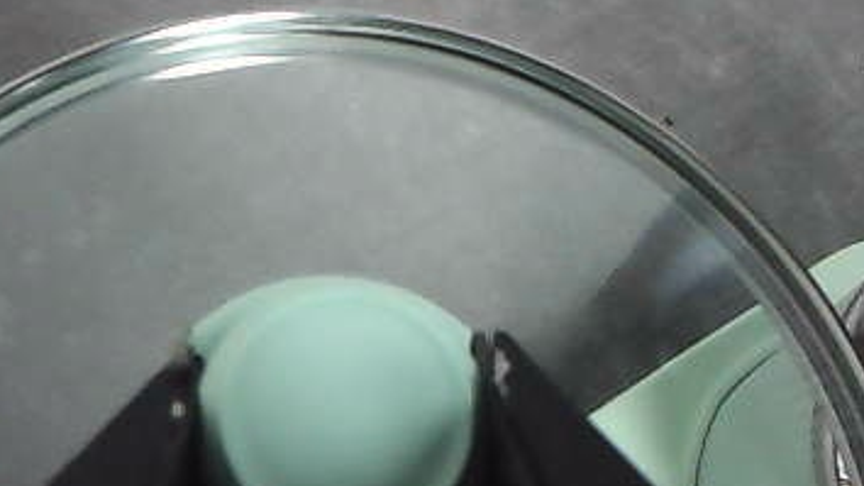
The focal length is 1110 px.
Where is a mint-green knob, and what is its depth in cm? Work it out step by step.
Position in the image: (338, 382)
Endpoints: (205, 445), (473, 421)
Apparent size = √((473 − 205)² + (445 − 421)²) = 269 px
Actual size ≈ 2.6 cm
Depth = focal length × actual size / apparent size = 1110 × 2.6 / 269 = 10.7 cm
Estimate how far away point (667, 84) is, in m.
0.493
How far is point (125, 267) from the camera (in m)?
0.185
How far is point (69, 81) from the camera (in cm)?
17.1
